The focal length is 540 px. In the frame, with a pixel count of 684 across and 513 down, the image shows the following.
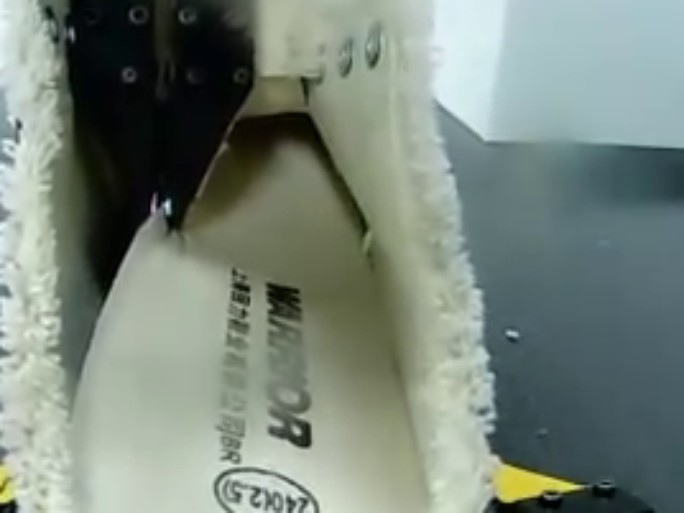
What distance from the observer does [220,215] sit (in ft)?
0.453

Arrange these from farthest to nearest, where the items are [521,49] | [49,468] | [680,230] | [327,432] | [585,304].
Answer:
[521,49] > [680,230] > [585,304] > [327,432] > [49,468]

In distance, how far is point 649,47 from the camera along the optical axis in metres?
0.313

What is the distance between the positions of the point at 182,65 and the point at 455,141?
221mm

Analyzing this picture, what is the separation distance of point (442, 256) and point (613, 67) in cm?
31.0

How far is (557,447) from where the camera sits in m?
0.141

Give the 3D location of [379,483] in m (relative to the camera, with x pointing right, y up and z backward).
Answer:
(0.008, -0.040, -0.090)

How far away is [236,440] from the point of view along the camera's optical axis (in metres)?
0.090

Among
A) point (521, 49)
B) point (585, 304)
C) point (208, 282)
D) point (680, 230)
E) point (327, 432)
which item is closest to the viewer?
point (327, 432)

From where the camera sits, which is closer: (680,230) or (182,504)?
(182,504)

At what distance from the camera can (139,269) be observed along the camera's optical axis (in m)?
0.116

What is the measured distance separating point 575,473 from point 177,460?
0.111 m

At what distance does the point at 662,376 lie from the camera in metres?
0.166

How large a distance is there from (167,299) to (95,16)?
76mm

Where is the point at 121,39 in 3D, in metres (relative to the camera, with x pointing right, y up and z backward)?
(-0.054, 0.056, -0.120)

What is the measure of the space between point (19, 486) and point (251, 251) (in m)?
0.081

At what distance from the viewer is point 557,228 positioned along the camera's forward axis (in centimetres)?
24.3

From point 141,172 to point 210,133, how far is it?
0.065 feet

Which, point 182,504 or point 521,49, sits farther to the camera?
point 521,49

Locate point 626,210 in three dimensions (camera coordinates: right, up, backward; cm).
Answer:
(15.9, 2.6, -26.8)

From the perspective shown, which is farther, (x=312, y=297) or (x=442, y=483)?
(x=312, y=297)

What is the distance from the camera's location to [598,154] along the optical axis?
1.084 feet

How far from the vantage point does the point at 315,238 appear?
0.141 m
